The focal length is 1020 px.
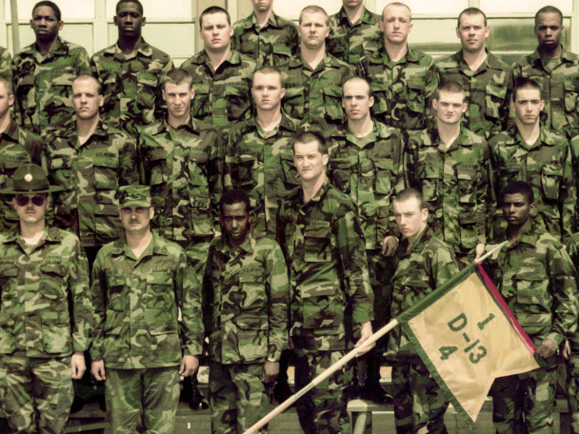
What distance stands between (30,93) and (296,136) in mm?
2757

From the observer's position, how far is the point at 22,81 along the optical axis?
868 centimetres

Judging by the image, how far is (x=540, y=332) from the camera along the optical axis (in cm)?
662

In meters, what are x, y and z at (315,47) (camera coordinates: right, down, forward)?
(0.21, -1.36, 8.21)

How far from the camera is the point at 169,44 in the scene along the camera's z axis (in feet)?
46.8

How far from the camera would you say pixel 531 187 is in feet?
24.0

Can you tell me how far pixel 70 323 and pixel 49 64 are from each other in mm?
2758

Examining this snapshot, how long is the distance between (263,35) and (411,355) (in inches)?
132

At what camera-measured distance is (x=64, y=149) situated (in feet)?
25.7

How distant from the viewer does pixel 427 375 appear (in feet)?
22.1

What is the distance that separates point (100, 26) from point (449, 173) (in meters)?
7.94

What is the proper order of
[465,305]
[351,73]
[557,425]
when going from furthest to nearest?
1. [557,425]
2. [351,73]
3. [465,305]

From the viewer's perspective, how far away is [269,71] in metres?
7.38

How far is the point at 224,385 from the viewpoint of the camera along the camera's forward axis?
22.0ft

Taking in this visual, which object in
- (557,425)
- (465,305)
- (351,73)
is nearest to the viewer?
(465,305)

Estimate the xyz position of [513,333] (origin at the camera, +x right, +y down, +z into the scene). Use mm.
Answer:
(1453, 755, 6533)

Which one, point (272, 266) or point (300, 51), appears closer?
point (272, 266)

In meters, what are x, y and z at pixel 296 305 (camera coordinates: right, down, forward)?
(0.05, 0.59, 6.76)

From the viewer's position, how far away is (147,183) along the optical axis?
7731mm

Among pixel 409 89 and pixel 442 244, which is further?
pixel 409 89

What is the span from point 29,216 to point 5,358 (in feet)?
3.06

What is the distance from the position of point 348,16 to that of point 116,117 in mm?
2152
